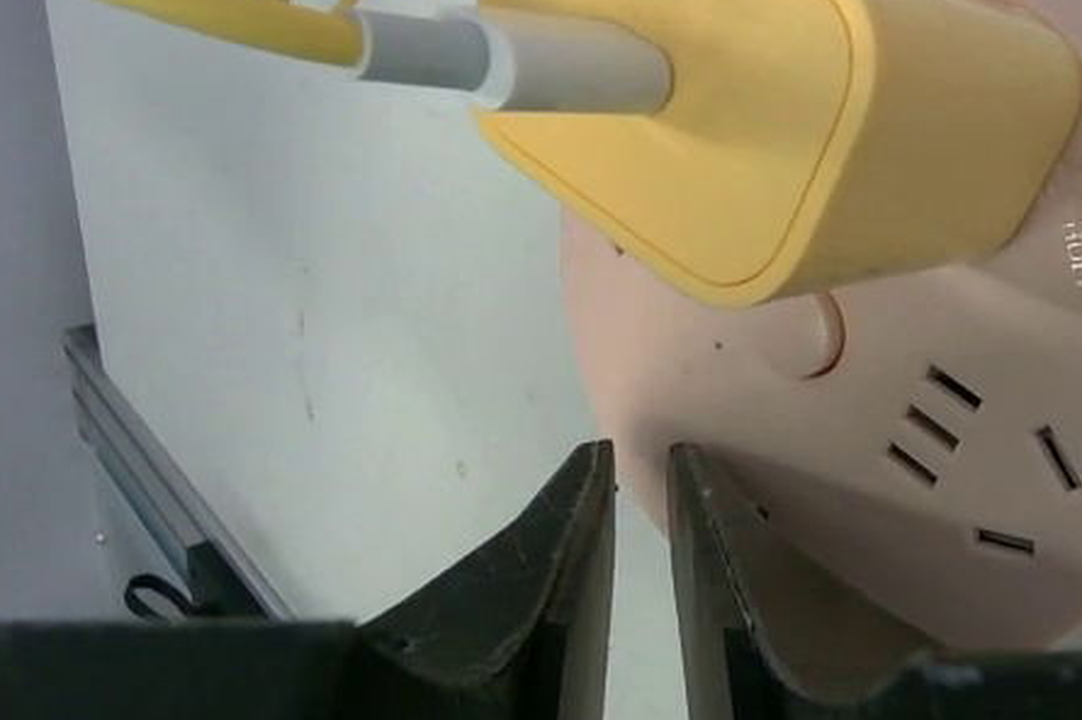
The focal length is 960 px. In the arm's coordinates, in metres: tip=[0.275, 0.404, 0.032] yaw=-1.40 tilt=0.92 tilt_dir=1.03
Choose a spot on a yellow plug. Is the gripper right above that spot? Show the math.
Yellow plug: at (859, 127)
Going straight down, the gripper lands at: (645, 465)
Error right in the image: about 0.057 m
Error up in the image: about 0.059 m
Image right, in the arm's axes = (cos(yaw), sin(yaw)) = (cos(-1.40), sin(-1.40)) = (0.170, -0.985)
Image up, in the arm's axes = (-sin(yaw), cos(yaw)) = (0.985, 0.170)
Move = error right * image right + error up * image up = 0.057 * (0.170, -0.985) + 0.059 * (0.985, 0.170) = (0.068, -0.046) m
Goal = tip + move = (0.275, 0.404) + (0.068, -0.046) = (0.343, 0.358) m
Length of the move = sqrt(0.068^2 + (-0.046)^2) = 0.082 m
Lined up (within 0.02 m)? 0.082 >= 0.02, so no
